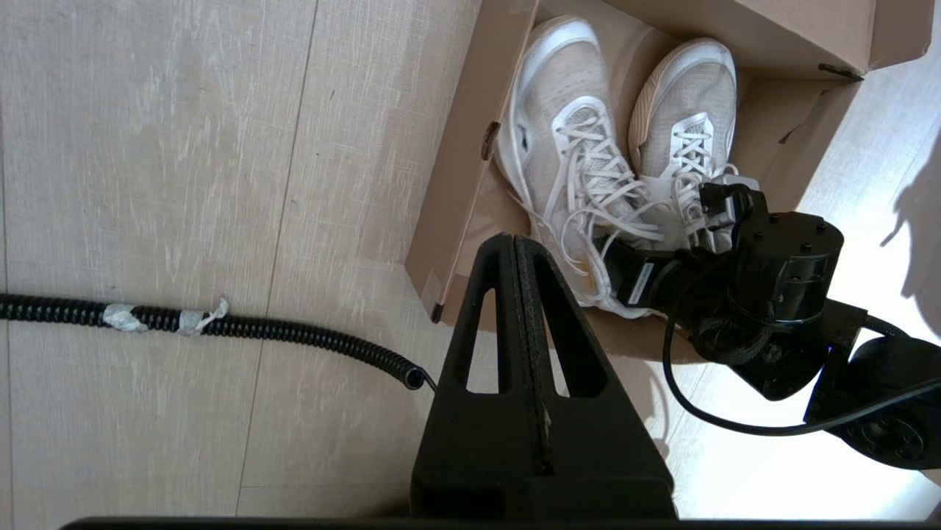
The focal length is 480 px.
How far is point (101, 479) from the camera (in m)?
0.510
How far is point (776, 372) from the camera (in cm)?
35.4
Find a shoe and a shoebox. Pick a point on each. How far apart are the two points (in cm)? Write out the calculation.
Shoe: at (563, 164), depth ~ 44.7 cm
Shoebox: at (809, 45), depth ~ 42.0 cm
Difference in the image plane ~ 23.7 cm
Depth difference = 44.7 - 42.0 = 2.7 cm
Straight-line distance = sqrt(difference in the image plane**2 + depth difference**2) = sqrt(23.7**2 + 2.7**2) = 23.9 cm
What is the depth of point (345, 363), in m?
0.544
